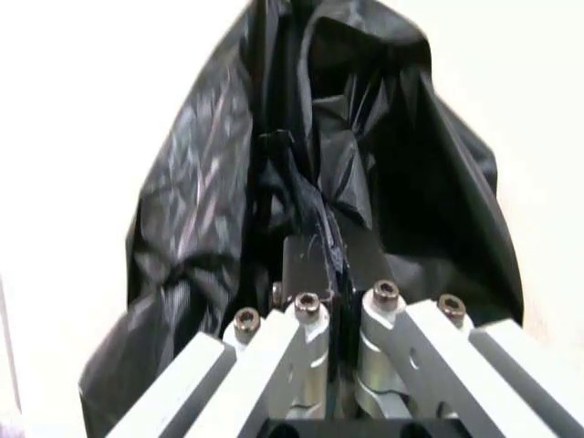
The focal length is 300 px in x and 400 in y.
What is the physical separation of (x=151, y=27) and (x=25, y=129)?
24.2 centimetres

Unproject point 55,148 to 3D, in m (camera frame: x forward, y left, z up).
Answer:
(0.383, 0.308, 0.071)

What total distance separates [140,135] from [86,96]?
8.9 cm

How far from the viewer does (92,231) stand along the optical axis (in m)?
0.38

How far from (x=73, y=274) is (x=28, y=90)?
0.19 meters

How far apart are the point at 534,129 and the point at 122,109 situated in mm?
388

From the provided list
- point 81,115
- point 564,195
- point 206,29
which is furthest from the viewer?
point 81,115

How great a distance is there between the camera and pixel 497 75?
0.705 feet

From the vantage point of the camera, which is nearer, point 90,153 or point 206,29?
point 206,29

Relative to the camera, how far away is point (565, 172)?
206 millimetres

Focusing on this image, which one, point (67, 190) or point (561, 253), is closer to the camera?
point (561, 253)

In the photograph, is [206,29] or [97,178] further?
[97,178]

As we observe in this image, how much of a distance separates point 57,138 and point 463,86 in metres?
0.46

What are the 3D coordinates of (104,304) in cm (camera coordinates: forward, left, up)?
(38.9, 24.6, -8.3)

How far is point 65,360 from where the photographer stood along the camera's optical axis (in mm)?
435

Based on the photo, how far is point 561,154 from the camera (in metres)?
0.21

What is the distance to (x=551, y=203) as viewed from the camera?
0.693ft

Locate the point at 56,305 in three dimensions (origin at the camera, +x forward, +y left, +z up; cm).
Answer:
(42.8, 34.2, -9.3)

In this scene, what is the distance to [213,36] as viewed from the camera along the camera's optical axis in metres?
0.28

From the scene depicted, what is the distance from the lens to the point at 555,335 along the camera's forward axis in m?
0.22

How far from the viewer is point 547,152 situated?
0.21m

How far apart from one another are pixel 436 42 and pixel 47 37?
17.27 inches

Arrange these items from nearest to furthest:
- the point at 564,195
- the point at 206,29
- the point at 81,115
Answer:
the point at 564,195 < the point at 206,29 < the point at 81,115
